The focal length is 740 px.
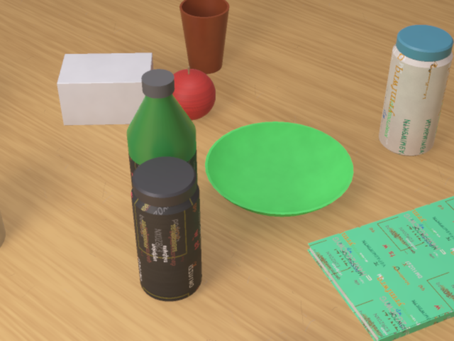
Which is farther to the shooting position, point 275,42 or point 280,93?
point 275,42

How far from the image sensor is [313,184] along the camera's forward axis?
0.87 meters

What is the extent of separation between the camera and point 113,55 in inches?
38.55

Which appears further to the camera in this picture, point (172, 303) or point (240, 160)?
point (240, 160)

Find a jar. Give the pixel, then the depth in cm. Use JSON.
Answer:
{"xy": [416, 89], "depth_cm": 85.0}

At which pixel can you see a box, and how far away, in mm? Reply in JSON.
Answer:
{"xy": [101, 87], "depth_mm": 932}

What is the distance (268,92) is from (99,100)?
235 millimetres

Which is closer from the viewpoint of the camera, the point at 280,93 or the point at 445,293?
the point at 445,293

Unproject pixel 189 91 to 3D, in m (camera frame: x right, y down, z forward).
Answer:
(-0.047, -0.099, 0.933)

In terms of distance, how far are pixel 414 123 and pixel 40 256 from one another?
0.45 m

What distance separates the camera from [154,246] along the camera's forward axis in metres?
0.68

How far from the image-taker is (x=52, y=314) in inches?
28.42

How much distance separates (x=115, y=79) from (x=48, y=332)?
0.35 meters

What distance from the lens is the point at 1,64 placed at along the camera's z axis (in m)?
1.08

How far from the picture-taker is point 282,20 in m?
1.19

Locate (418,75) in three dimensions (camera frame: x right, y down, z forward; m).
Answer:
(0.216, -0.107, 0.839)

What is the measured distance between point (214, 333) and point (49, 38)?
0.63 m

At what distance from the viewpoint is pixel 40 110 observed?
3.258ft

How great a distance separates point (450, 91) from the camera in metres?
1.03
